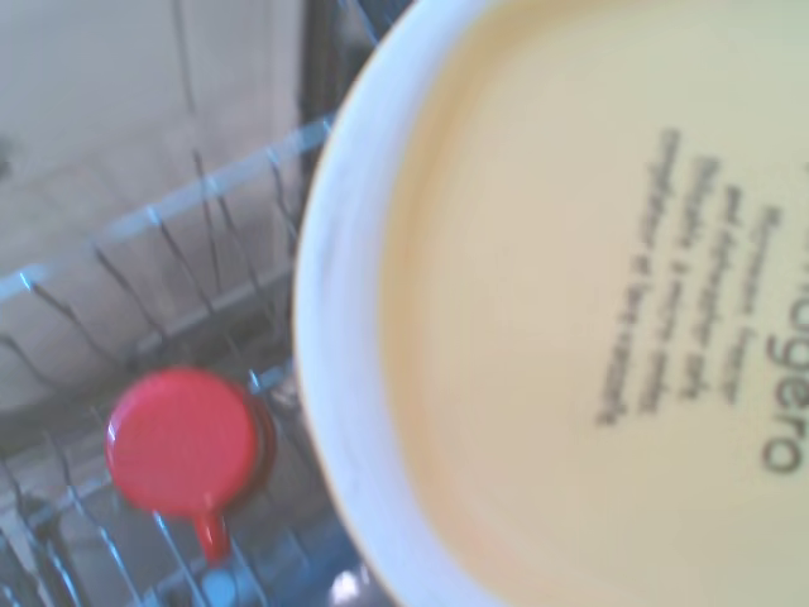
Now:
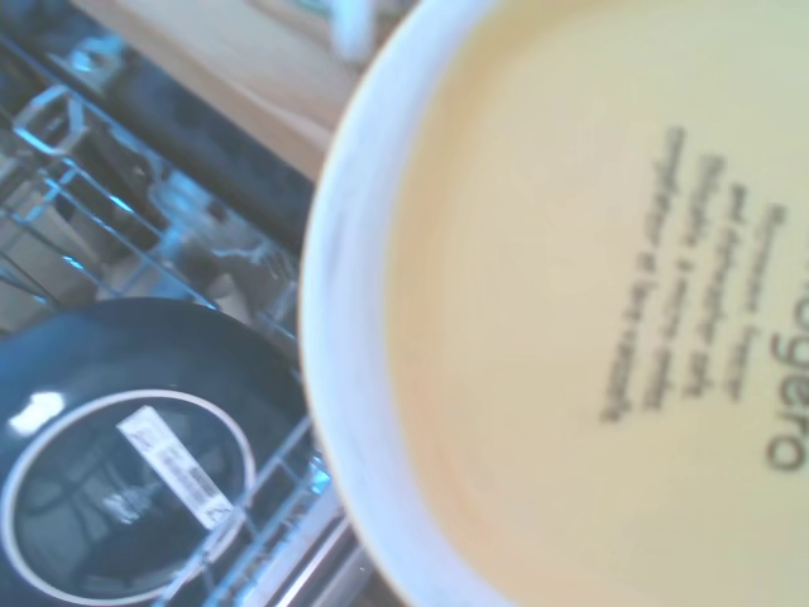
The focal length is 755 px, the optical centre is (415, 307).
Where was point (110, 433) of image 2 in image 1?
out of view
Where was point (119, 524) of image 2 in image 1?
out of view
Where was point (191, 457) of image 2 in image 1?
out of view
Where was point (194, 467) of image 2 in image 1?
out of view
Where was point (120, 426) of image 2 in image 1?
out of view
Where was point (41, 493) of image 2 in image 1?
out of view
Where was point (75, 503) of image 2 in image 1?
out of view
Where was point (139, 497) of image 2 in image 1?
out of view
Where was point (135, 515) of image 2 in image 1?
out of view
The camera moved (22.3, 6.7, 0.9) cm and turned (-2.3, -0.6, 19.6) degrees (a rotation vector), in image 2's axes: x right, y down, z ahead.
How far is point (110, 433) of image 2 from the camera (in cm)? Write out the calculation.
In image 1: out of view, so can't triangulate
Estimated depth ≈ 37.7 cm
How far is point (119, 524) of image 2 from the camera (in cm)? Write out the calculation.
In image 1: out of view, so can't triangulate
Estimated depth ≈ 39.2 cm
